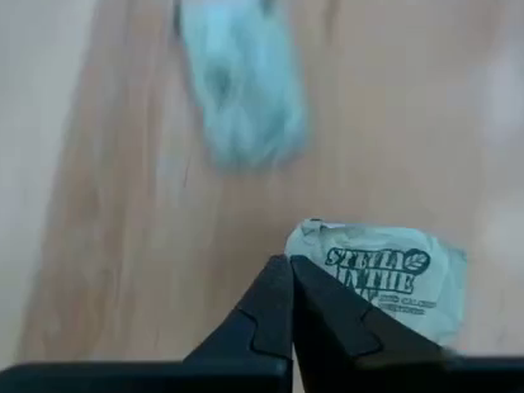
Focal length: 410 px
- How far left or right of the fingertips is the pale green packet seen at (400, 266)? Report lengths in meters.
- Right by 0.033 m
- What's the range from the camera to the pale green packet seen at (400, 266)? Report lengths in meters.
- Approx. 0.115 m
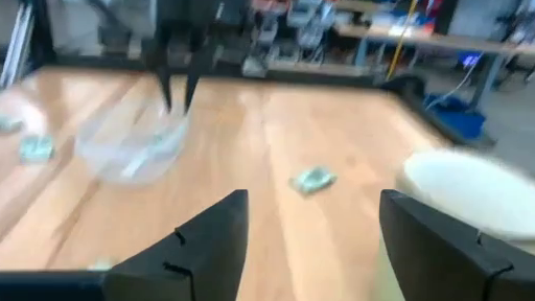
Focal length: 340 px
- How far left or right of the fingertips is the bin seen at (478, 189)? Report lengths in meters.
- Right by 0.106 m
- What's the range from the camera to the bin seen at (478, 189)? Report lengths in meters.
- Approx. 0.199 m
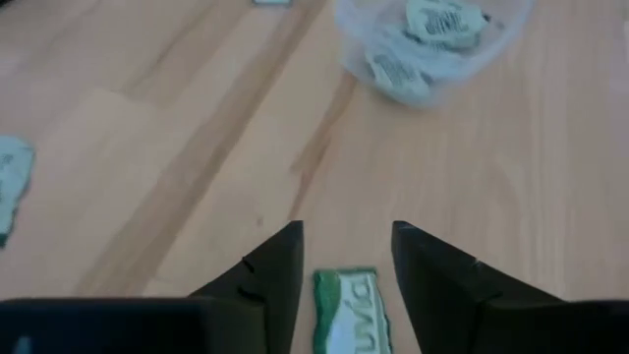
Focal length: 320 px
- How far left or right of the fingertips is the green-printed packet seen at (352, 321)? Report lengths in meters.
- Right by 0.005 m
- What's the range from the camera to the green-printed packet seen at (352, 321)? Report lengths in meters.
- Approx. 0.133 m
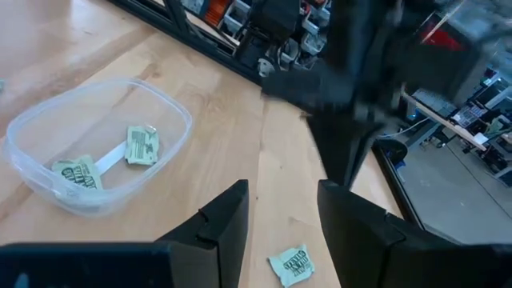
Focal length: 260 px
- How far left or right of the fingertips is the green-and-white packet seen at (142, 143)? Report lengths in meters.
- Left by 0.130 m
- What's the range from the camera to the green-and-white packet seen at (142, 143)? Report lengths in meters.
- Approx. 0.268 m
